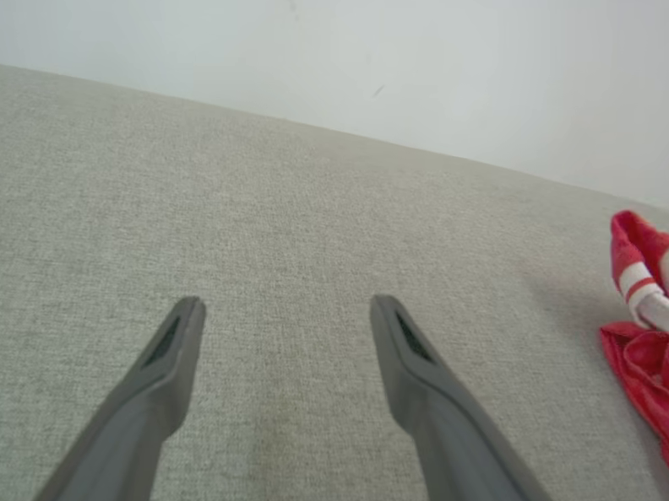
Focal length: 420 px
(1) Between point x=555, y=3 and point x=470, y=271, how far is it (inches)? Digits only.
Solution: 20.4
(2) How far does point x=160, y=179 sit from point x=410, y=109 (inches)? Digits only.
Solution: 19.3
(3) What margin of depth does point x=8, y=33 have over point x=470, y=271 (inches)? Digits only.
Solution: 7.2
